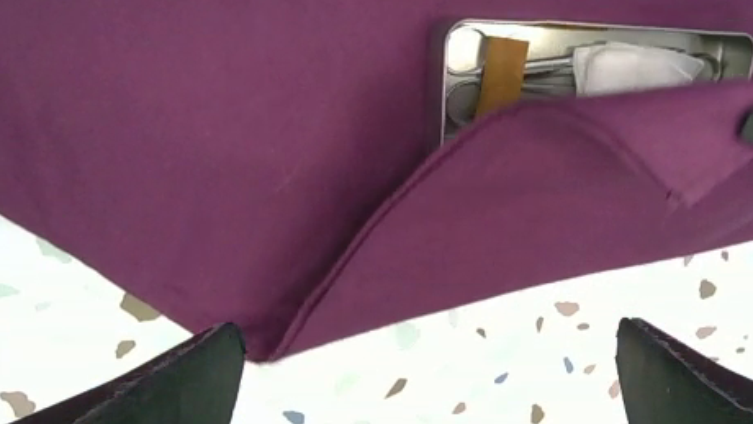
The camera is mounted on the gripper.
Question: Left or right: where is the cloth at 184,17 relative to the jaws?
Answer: Left

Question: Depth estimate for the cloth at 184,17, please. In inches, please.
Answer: 11.6 inches

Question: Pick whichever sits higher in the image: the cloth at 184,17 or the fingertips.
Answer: The cloth at 184,17

